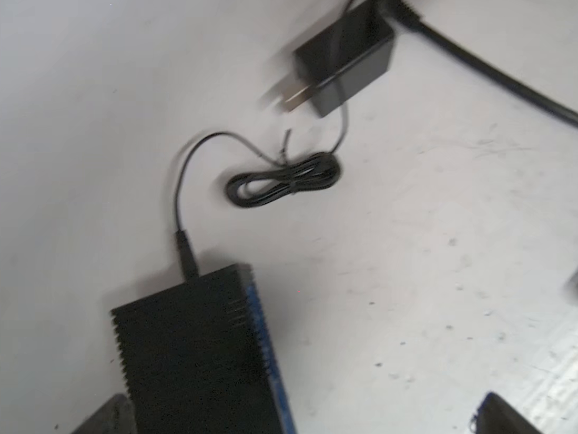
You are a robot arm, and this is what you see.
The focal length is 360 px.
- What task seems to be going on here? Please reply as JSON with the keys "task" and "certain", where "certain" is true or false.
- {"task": "possibly handling or plugging in an electronic device and its power supply", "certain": false}
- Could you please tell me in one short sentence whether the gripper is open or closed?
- The gripper appears to be open.
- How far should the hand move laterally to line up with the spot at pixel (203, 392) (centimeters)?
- left by 4.3 centimetres
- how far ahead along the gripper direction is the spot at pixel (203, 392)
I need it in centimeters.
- 4.7 centimetres
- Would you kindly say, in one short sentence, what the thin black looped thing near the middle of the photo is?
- It is a bundled cable.
